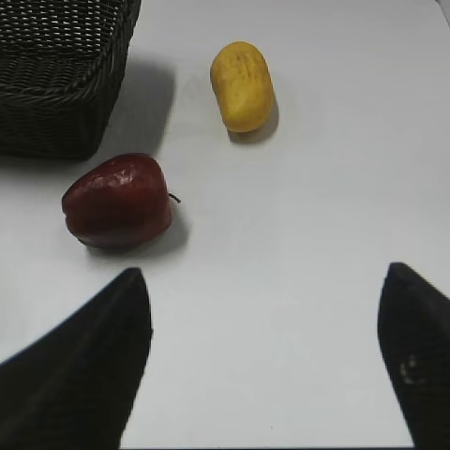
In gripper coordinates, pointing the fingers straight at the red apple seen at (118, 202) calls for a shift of 10 cm left and 6 cm down.
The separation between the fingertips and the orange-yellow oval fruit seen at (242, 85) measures 35 cm.
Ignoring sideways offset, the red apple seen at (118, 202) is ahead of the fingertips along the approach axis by 21 cm.
